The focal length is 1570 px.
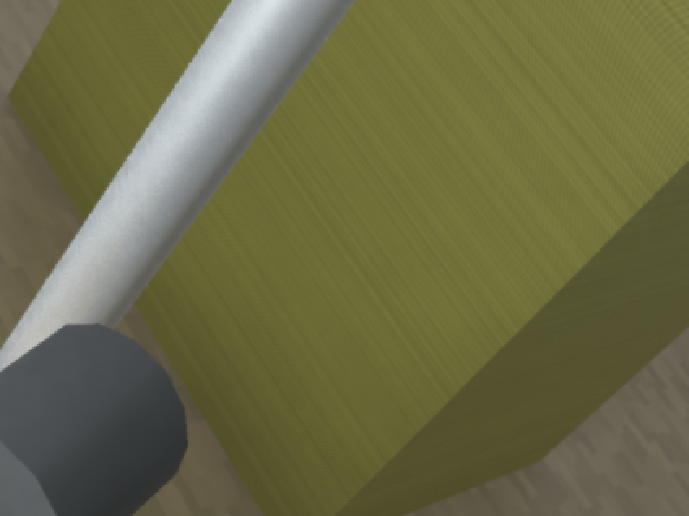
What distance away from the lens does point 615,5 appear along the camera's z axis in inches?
57.33

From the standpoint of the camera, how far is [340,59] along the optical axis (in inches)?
66.69

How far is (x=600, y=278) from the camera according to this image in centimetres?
159.4

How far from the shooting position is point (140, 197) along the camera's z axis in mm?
677

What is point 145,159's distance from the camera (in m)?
0.670

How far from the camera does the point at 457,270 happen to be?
5.341ft

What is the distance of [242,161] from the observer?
182.0 centimetres

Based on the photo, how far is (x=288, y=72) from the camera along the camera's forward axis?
62.9 centimetres
